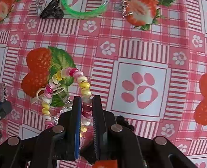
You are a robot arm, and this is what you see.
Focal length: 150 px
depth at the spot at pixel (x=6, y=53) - 8.1 inches.
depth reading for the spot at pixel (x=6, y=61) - 8.1 inches.
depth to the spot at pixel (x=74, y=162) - 7.5 inches.
